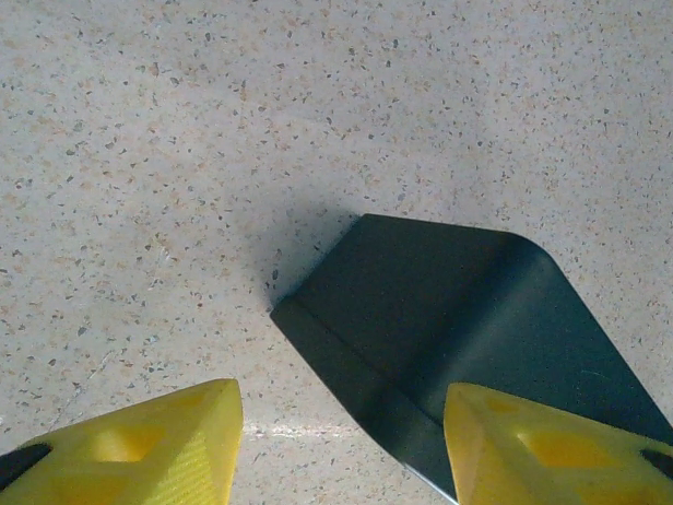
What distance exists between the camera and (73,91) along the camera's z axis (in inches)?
7.14

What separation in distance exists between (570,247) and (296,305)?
21.2cm

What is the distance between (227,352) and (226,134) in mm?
112

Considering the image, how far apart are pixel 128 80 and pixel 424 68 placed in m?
0.154

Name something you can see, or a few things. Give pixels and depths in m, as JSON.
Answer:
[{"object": "speckled table", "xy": [205, 150], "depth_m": 0.205}, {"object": "box", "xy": [446, 315], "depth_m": 0.130}]

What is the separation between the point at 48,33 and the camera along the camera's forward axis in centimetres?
17.5

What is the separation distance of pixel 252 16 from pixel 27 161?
120mm

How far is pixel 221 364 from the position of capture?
0.740 ft

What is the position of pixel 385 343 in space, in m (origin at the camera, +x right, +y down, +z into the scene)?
(0.016, 0.030, 0.140)

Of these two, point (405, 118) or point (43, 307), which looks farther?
point (405, 118)

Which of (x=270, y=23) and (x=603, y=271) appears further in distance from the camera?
(x=603, y=271)

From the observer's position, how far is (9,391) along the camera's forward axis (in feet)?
0.630

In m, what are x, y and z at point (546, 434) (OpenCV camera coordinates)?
(0.034, 0.030, 0.069)

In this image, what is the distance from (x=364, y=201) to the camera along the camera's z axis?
0.785 feet

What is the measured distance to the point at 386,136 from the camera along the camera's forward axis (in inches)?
9.35

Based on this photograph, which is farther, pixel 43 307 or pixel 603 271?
pixel 603 271

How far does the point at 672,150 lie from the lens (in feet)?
1.069

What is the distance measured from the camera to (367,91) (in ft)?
0.751
